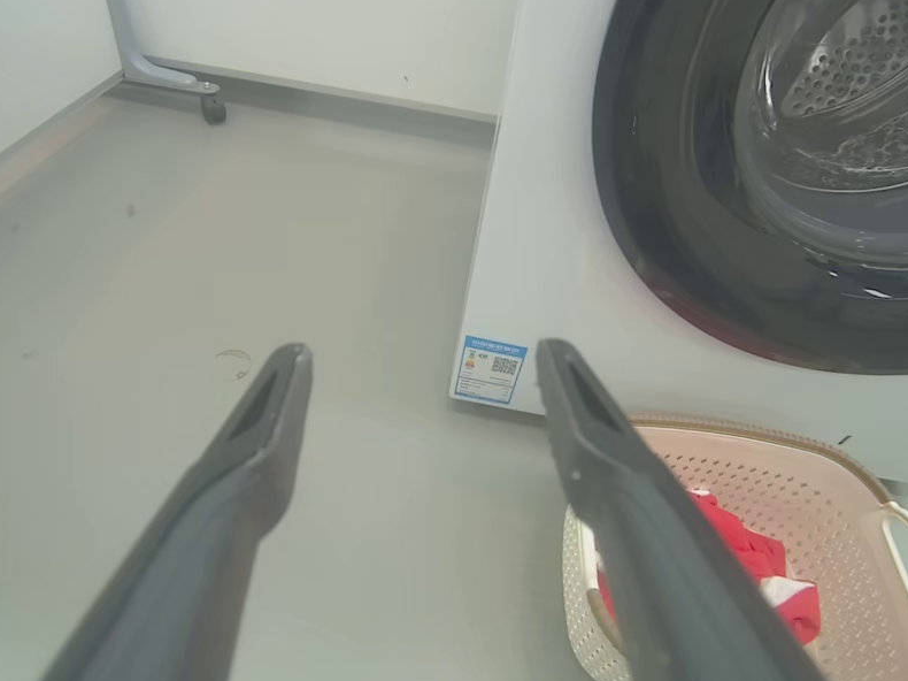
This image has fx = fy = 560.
If this photo were rotated 180 degrees, would the basket located at (799, 490) end up right of centre? Format: JSON -> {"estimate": "no"}
Which half of the photo should I crop off to remove the basket located at (799, 490), right or left? Format: JSON -> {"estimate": "right"}
